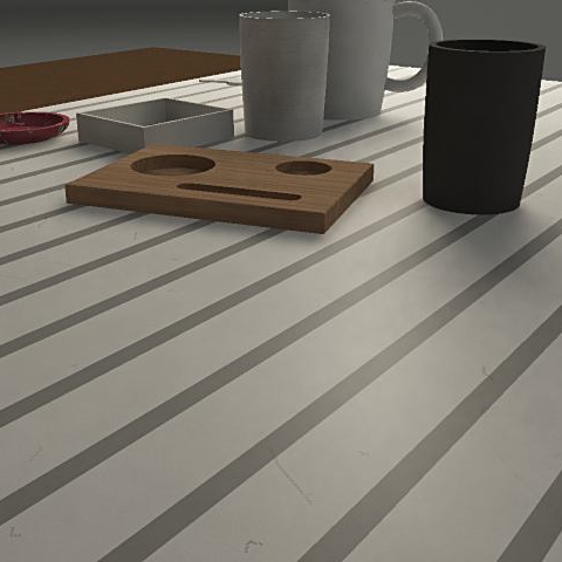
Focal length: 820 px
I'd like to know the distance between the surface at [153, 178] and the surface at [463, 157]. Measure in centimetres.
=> 15
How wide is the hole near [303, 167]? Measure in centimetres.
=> 3
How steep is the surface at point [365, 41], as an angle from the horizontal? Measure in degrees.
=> 88
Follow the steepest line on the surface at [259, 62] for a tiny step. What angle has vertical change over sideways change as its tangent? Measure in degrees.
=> 88
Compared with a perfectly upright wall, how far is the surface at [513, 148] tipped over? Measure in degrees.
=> 2
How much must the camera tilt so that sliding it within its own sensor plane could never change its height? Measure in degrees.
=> 67
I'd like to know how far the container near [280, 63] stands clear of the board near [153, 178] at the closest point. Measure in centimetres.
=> 7
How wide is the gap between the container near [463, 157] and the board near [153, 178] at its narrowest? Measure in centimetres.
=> 3
